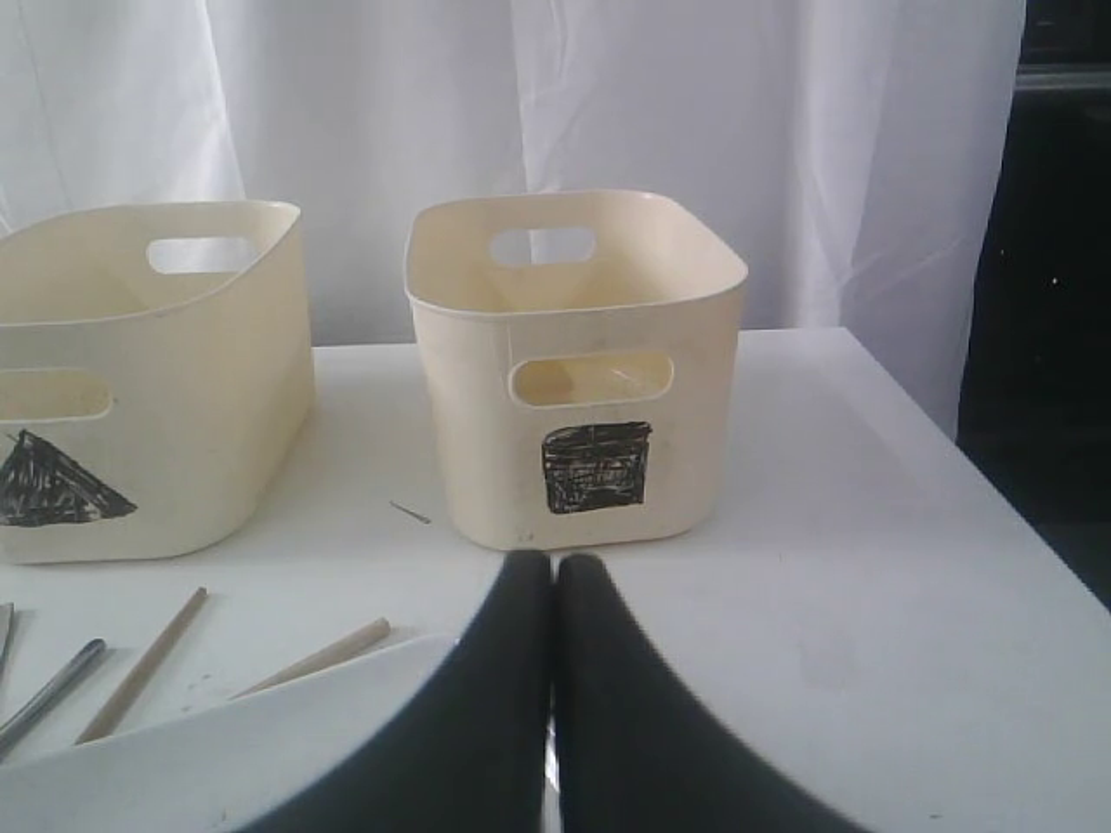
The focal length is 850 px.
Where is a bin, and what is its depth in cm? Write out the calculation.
Location: (634, 337)
Opposite edges: (427, 378), (732, 360)
Size in the image = sqrt((732 - 427)^2 + (378 - 360)^2) = 306 px
Actual size: about 14.7 cm
Distance = focal length * actual size / size in the image = 850 * 14.7 / 306 = 40.8 cm
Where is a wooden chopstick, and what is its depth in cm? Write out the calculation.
Location: (125, 695)
Opposite edges: (90, 740), (206, 593)
Size in the image = sqrt((206 - 90)^2 + (740 - 593)^2) = 187 px
Actual size: about 9.0 cm
Distance = focal length * actual size / size in the image = 850 * 9.0 / 187 = 40.9 cm
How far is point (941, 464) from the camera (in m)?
0.526
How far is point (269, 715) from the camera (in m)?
0.361
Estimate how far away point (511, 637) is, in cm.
9.0
